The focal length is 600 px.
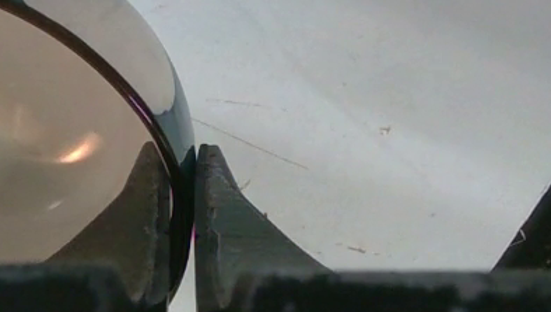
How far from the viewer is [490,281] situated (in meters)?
0.037

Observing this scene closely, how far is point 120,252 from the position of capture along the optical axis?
0.081 meters

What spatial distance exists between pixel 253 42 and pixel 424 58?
0.066 meters

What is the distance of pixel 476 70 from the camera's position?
0.789 ft

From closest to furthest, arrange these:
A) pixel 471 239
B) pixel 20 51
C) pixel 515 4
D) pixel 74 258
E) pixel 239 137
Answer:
pixel 74 258 → pixel 20 51 → pixel 515 4 → pixel 239 137 → pixel 471 239

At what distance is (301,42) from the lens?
235mm

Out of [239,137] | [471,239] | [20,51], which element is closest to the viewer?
[20,51]

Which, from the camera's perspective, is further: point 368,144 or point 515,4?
point 368,144

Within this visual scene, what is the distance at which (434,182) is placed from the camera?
0.865 ft

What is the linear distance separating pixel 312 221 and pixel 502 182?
0.261ft

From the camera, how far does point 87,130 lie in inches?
6.17

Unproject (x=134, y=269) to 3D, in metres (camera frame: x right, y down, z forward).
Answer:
(-0.017, 0.014, 0.074)

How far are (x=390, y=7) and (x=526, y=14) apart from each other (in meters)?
0.049

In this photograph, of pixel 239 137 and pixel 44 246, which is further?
pixel 239 137

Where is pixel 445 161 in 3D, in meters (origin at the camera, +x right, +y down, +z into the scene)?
(0.068, 0.001, 0.259)

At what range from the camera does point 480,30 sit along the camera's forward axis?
0.233m

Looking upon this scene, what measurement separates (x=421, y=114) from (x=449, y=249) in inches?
2.62

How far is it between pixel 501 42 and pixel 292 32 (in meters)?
0.078

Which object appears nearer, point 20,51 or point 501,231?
point 20,51

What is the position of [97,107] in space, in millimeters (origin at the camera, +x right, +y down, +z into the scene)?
(-47, -13, 152)

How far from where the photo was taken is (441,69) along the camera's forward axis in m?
0.240

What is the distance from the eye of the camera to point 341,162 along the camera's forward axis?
0.851 ft

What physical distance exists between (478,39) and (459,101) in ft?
0.084
